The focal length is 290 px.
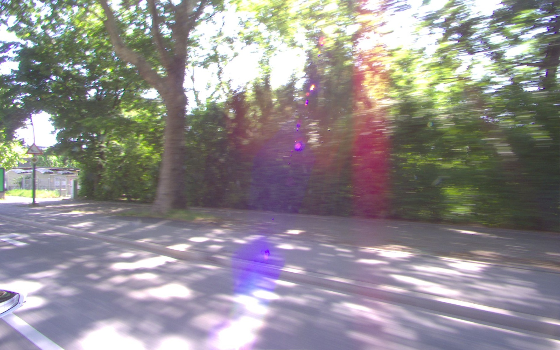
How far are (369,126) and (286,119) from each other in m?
4.51

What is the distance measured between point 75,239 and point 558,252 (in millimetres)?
11450

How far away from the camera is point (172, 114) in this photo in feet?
34.9

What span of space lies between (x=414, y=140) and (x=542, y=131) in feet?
10.0

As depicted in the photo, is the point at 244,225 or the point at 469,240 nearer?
the point at 469,240

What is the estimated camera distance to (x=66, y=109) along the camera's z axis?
19.9 metres

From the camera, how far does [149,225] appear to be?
901cm

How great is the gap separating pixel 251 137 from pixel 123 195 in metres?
12.7

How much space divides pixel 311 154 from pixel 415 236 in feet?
16.2

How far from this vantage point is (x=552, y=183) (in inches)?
287

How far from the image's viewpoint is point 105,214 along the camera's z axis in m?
11.7

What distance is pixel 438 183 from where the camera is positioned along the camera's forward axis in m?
8.59

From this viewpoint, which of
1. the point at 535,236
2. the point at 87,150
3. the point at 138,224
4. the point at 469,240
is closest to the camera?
the point at 469,240

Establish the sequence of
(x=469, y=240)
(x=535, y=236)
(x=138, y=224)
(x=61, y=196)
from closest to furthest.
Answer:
(x=469, y=240)
(x=535, y=236)
(x=138, y=224)
(x=61, y=196)

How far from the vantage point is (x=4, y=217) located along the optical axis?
12.5 m

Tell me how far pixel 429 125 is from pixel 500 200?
2.77 meters

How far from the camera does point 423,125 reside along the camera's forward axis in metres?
8.80

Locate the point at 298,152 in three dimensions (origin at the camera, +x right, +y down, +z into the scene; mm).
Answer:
(748, -1073, 11586)

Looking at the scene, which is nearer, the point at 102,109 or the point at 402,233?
the point at 402,233

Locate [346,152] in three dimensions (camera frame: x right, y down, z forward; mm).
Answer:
(2369, -959, 10190)

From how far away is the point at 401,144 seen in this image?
30.3 feet

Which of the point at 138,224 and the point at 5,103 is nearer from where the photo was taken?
the point at 138,224

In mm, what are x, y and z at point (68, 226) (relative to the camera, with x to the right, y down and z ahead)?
(-6853, 1434, 9268)
